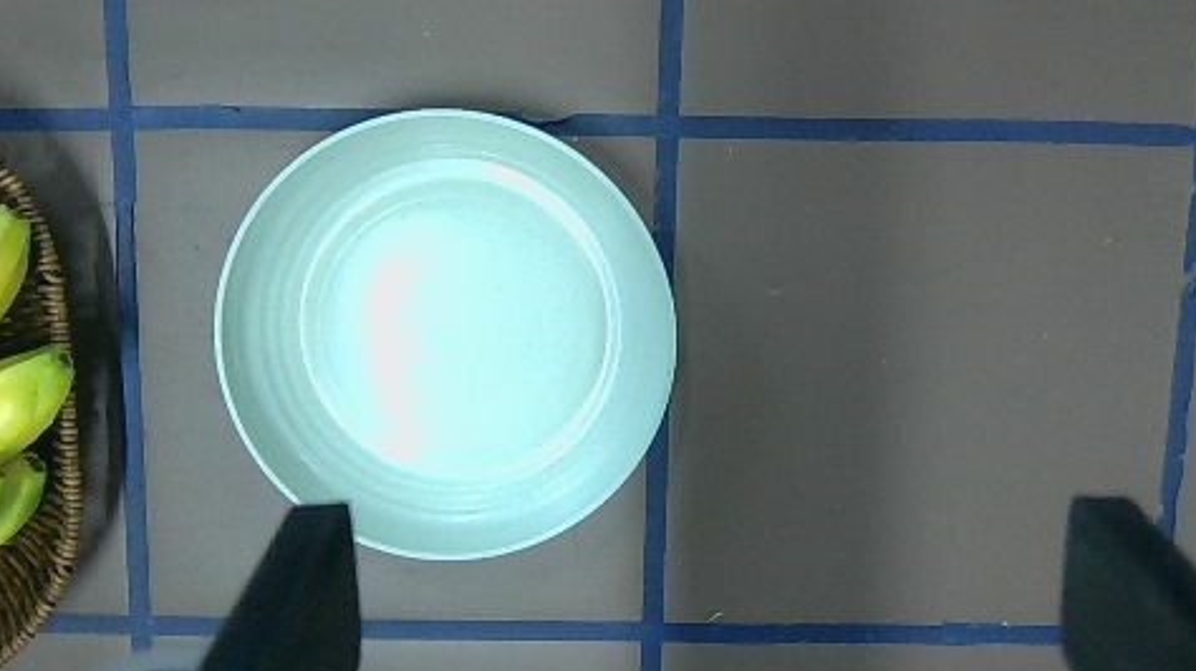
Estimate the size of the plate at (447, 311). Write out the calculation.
Physical size ≈ 19.6 cm
Edge pixels: (215, 334), (674, 334)
Size in the image = 674 - 215 = 459 px
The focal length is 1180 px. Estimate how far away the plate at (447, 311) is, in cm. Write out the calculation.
Depth = focal length * physical size / size in the image = 1180 * 19.6 / 459 = 50.4 cm
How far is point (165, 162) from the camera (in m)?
0.515
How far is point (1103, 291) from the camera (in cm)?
52.9
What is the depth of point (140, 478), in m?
0.536
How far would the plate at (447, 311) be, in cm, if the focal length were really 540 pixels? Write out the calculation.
Depth = focal length * physical size / size in the image = 540 * 19.6 / 459 = 23.1 cm
